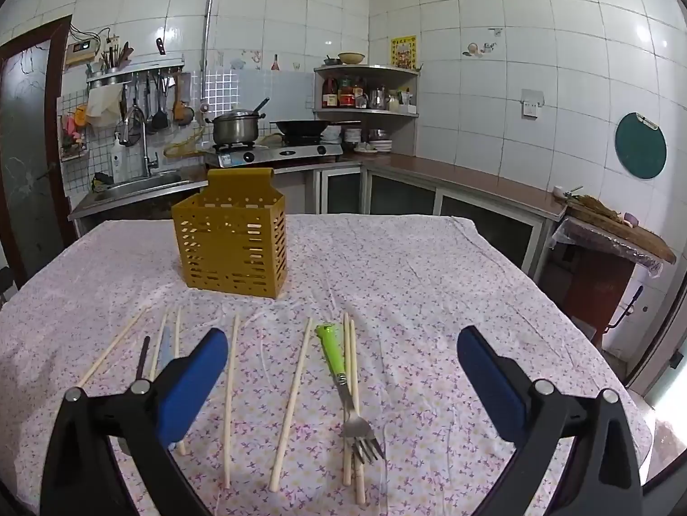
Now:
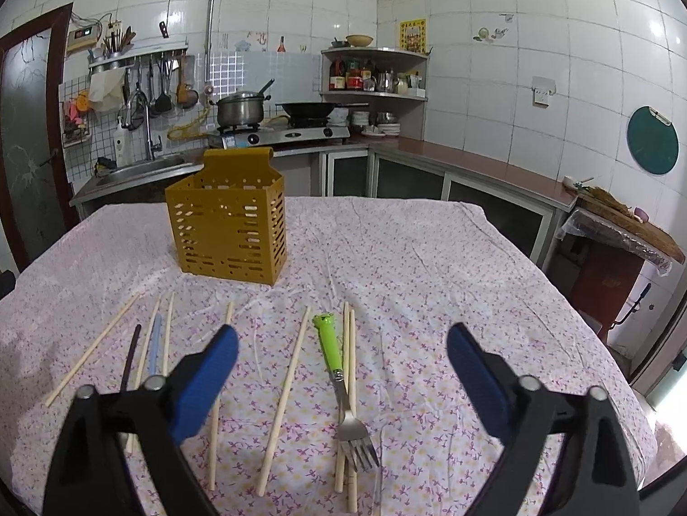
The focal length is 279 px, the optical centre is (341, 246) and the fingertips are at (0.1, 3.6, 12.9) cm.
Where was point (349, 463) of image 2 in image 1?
[355, 457]
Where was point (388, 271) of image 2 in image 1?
[384, 283]
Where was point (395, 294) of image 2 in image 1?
[391, 304]
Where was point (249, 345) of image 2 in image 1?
[257, 354]
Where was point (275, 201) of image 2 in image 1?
[277, 219]
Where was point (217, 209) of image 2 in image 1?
[222, 227]
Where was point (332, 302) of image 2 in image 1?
[332, 313]
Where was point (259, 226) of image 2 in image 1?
[263, 243]
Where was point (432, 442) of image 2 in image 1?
[432, 437]
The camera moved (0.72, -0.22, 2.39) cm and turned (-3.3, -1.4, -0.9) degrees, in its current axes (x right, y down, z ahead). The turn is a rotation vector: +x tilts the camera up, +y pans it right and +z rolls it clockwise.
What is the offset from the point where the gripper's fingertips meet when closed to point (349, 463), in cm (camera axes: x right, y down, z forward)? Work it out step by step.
Match in image 1: (355, 457)
Lens distortion: too large to triangulate
Depth by eye: about 16.0 cm
Right of the camera: about 0.6 cm
Down from the camera: about 16.0 cm
From the fingertips = (right, down, depth) - fingertips = (0.6, 16.0, 16.0) - (0.1, 3.6, 12.9) = (0.5, 12.4, 3.1) cm
Between the fingers? no
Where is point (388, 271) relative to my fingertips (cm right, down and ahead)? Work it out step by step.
Match in image 1: (384, 283)
Lens distortion: small
With the camera's turn undone = (384, 283) rotated by (3.3, 1.4, 0.9) degrees = (390, 268)
Shift in y = 268 - 271 = -3 px, too small to triangulate
Depth by eye: about 39.1 cm
Right of the camera = (x - centre x) * depth / focal length = (388 - 341) * 39.1 / 279 = 6.6 cm
Down from the camera = (y - centre y) * depth / focal length = (271 - 246) * 39.1 / 279 = 3.5 cm
From the fingertips = (right, down, depth) - fingertips = (6.6, 3.5, 39.1) - (0.1, 3.6, 12.9) = (6.5, -0.1, 26.2) cm
Between the fingers? no
